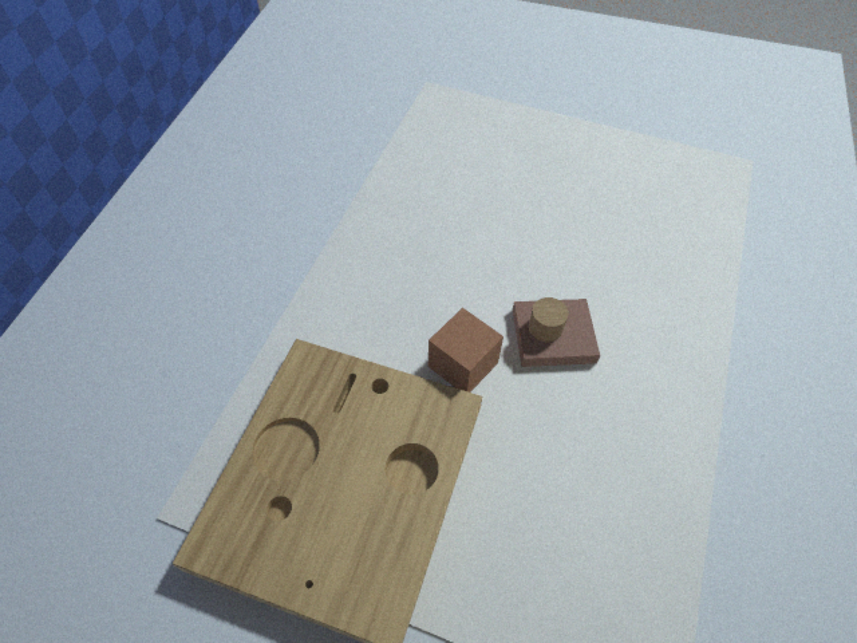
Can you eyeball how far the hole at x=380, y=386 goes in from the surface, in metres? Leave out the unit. 0.01
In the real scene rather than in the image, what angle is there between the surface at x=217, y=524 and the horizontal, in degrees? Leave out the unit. 0
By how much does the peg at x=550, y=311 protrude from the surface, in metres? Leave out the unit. 0.02
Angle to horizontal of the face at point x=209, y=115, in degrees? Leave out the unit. 0
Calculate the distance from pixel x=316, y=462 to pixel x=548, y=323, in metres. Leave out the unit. 0.20
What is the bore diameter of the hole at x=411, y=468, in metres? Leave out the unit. 0.04
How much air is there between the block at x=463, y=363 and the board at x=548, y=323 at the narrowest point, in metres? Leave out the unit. 0.02
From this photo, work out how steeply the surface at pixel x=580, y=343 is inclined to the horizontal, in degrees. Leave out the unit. 0
